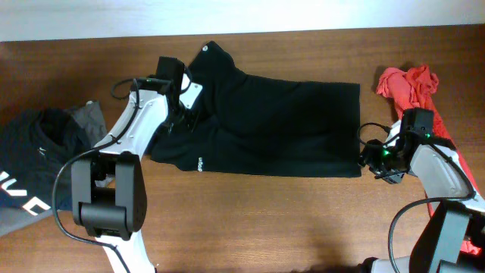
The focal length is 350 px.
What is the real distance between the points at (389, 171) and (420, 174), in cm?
17.5
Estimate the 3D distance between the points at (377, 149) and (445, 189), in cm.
30.7
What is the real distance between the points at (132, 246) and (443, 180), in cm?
49.9
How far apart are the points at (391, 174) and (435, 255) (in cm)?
37.7
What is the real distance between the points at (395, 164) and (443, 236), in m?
0.310
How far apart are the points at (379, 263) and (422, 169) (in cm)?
20.5
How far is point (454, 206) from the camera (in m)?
0.449
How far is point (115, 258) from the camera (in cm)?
58.1
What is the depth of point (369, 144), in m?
0.827
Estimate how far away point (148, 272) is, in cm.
66.6
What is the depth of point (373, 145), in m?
0.807
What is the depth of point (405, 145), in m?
0.646
